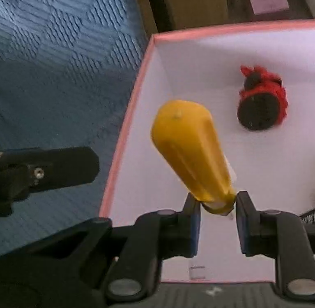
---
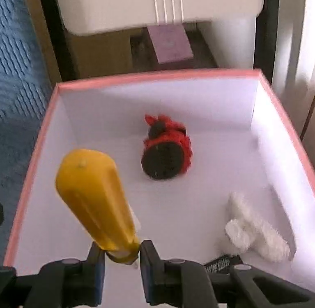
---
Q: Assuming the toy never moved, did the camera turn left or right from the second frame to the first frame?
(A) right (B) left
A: B
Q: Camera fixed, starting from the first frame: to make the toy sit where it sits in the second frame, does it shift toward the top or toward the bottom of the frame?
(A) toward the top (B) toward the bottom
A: B
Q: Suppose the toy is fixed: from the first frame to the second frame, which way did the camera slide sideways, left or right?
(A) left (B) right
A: B
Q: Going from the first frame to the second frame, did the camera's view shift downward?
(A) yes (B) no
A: B
